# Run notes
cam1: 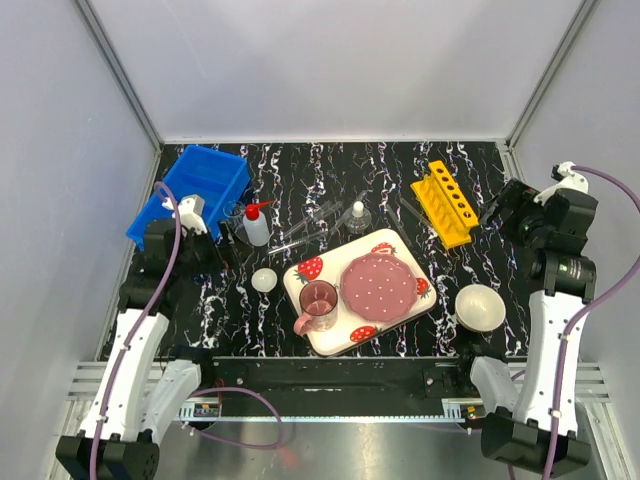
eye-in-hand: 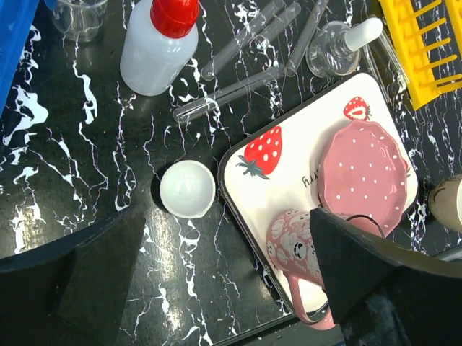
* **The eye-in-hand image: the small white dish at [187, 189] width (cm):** 6
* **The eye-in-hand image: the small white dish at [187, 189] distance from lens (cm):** 33
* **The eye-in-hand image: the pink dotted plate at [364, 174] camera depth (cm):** 46
